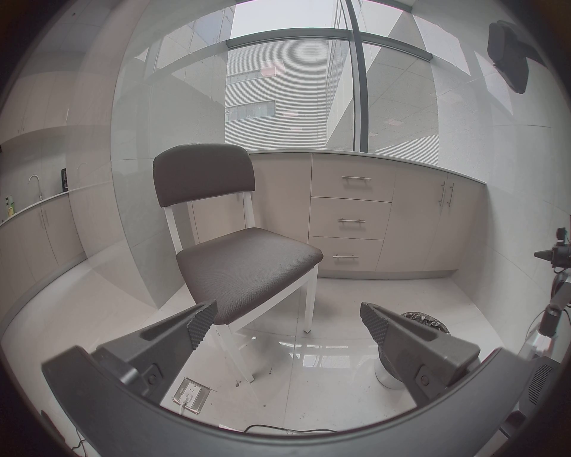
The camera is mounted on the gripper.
Operator: Of pixel (154, 179) and pixel (175, 308), which lies nearer to the camera?
Robot: Pixel (154, 179)
Operator: Depth estimate for pixel (333, 359), please. Measure in inches. Roughly is fine.
Robot: 20 in
Operator: distance camera pixel (360, 328)
Measure in inches. Roughly is fine.
Robot: 25 in
Operator: Is the separation between pixel (206, 223) and the camera under 21 in? Answer yes or no.
Robot: No
Operator: camera to pixel (319, 101) distance pls
Measure in inches. Roughly is fine.
Robot: 41 in
Operator: how far pixel (333, 359) from pixel (354, 302)
Measure in inches. Roughly is fine.
Robot: 15 in
Operator: Check whether the distance from the camera to pixel (354, 302) exceeds 20 in. Answer yes or no.
Robot: Yes
Operator: Measure the straight-line distance from pixel (360, 328) to pixel (319, 101). Measure in inches. Roughly is fine.
Robot: 63 in
